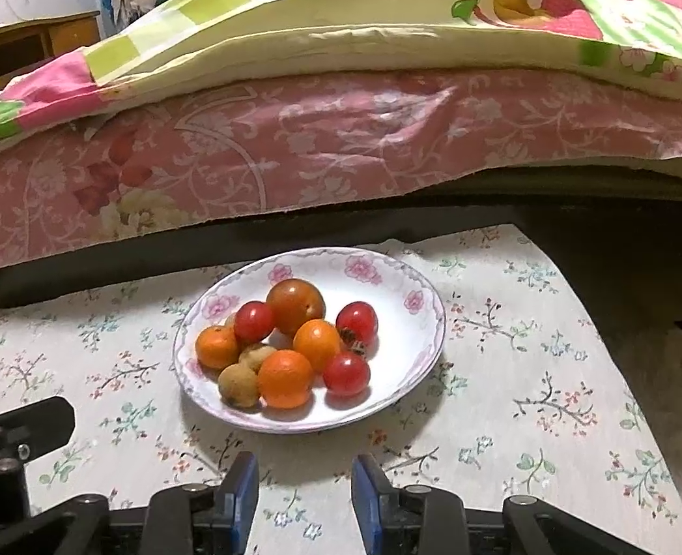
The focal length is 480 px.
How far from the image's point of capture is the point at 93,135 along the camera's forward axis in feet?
1.27

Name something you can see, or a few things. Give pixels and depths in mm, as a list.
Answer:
- large red-brown tomato (294,304): 323 mm
- brown longan (238,387): 281 mm

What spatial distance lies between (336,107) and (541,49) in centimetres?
18.8

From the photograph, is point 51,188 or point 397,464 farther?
point 51,188

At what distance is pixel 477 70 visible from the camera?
0.39 m

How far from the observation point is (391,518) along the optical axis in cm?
9.6

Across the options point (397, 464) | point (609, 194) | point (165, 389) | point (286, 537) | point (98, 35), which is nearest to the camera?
point (286, 537)

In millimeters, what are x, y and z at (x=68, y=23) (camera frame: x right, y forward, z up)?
(-835, 1230, 855)

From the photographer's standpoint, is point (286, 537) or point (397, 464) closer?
point (286, 537)

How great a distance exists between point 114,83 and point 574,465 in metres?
0.44

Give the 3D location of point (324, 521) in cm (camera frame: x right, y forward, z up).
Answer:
(-0.8, 23.2, -12.7)

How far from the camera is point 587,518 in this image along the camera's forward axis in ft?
0.69

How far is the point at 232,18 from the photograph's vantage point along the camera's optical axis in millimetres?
387

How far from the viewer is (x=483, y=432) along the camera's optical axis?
0.882ft

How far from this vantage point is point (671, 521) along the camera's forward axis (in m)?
0.20

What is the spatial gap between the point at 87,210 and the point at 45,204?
5.0cm

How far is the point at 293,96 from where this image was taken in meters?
0.39

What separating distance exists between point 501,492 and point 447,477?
1.27 inches
